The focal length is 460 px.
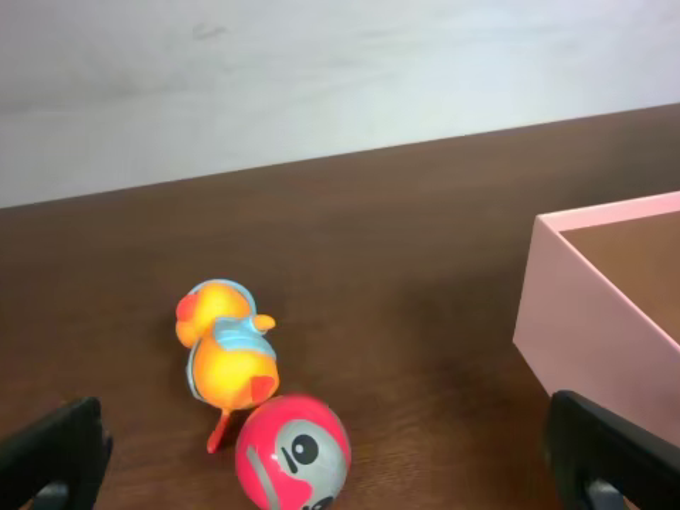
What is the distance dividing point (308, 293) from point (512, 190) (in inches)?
10.32

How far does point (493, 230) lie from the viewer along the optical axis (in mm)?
438

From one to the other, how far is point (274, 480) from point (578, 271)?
18.2 centimetres

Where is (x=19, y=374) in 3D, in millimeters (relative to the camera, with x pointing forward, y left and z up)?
(337, 241, -90)

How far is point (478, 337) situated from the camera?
1.075 feet

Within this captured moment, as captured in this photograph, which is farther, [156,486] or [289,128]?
[289,128]

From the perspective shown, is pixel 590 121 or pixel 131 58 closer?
pixel 131 58

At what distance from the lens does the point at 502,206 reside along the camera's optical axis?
0.474 metres

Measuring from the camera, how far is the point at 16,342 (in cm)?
36.8

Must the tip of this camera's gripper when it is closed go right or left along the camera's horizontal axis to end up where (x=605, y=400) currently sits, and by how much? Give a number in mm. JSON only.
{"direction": "right", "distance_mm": 135}

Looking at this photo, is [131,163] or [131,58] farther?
[131,163]

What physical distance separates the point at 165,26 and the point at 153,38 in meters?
0.020

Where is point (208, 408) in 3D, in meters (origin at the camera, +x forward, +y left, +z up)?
(0.296, 0.085, -0.100)

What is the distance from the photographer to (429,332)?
33.6cm

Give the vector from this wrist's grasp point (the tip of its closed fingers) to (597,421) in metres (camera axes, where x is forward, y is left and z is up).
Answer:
(-0.016, -0.047, 0.005)

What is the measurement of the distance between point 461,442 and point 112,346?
26.5 centimetres

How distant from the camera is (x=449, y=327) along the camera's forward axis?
1.110 ft

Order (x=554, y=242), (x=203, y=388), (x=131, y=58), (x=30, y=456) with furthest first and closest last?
1. (x=131, y=58)
2. (x=203, y=388)
3. (x=554, y=242)
4. (x=30, y=456)

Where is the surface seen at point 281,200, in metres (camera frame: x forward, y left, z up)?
(0.529, 0.068, 0.063)

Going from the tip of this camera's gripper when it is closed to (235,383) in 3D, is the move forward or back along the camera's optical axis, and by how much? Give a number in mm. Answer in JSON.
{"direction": "forward", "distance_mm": 174}

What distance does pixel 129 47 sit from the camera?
1.710 feet

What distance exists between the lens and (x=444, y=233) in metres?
0.444

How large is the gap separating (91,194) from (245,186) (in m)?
0.212

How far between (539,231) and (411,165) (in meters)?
0.328

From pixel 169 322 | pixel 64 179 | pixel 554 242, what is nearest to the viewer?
pixel 554 242

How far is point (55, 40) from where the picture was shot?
1.657ft

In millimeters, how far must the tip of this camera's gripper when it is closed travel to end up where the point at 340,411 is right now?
202
